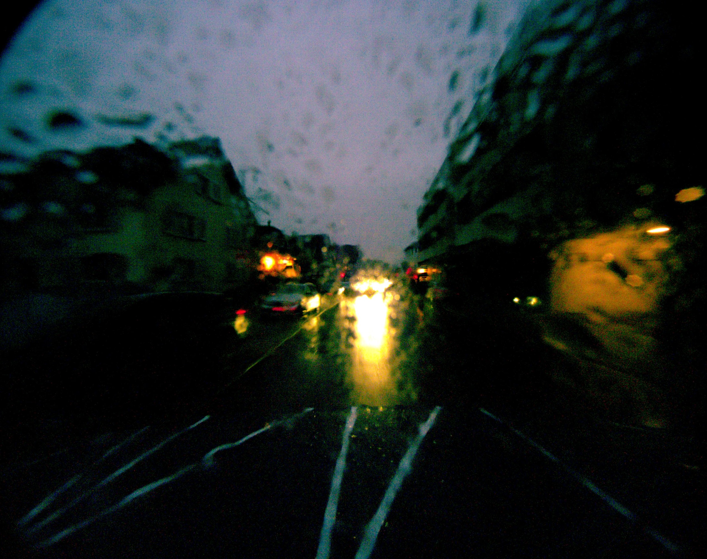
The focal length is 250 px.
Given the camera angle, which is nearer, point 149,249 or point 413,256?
point 149,249

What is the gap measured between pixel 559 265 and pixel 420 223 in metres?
26.1

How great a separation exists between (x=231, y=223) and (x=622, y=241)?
20685 mm

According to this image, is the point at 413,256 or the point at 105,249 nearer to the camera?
the point at 105,249

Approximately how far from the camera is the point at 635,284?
967cm

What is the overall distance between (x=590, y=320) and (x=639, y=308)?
1900mm

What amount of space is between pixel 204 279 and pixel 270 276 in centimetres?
505

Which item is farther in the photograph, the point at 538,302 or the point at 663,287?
the point at 538,302

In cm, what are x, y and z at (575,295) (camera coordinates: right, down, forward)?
(882, 51, 991)

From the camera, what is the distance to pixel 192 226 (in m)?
14.2

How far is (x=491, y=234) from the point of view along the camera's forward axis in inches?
451

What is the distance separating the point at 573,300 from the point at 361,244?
63.8m

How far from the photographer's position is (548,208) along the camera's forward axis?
7563 mm

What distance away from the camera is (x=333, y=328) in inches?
347

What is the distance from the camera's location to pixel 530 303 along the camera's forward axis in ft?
38.3

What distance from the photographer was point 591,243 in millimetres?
9770

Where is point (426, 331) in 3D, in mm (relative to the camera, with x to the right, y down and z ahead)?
(2365, 1621, 8163)

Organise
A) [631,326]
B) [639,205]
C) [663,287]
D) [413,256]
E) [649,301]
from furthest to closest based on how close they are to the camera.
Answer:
[413,256], [649,301], [631,326], [639,205], [663,287]

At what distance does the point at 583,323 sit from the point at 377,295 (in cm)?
1803

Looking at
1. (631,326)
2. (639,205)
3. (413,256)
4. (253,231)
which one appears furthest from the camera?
(413,256)

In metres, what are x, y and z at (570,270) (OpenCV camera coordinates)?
(8.60, -0.45, 9.91)

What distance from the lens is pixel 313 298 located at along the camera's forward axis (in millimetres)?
11742

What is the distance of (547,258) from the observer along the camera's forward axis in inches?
395
